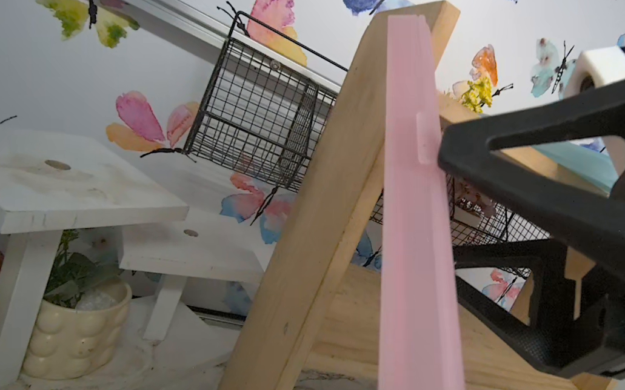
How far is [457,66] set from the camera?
2.181 ft

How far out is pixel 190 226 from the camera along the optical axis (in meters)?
0.584

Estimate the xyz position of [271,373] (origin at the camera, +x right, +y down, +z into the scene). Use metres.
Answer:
(-0.031, 0.142, 0.360)

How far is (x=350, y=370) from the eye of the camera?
344 millimetres

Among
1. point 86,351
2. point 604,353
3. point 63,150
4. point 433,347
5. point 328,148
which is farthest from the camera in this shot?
point 86,351

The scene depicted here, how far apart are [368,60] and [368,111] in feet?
0.260

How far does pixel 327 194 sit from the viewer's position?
376 mm

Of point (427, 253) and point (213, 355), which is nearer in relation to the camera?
point (427, 253)

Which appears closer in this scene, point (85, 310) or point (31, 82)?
point (85, 310)

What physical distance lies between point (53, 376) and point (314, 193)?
32.4cm

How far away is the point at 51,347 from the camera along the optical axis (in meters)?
0.483

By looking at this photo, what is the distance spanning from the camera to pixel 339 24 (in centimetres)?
62.4

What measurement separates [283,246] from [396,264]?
0.383m

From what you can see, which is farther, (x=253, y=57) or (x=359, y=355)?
(x=253, y=57)

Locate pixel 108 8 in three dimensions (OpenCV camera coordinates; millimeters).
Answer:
(-236, -212, 596)

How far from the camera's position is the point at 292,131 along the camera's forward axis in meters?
0.636

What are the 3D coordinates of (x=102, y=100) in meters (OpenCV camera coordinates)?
(-0.258, -0.113, 0.626)

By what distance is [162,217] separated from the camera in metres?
0.436

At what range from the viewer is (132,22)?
603 mm

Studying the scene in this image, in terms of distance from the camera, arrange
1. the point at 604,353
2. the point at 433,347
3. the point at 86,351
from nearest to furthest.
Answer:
the point at 433,347
the point at 604,353
the point at 86,351

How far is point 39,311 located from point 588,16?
89.3 cm
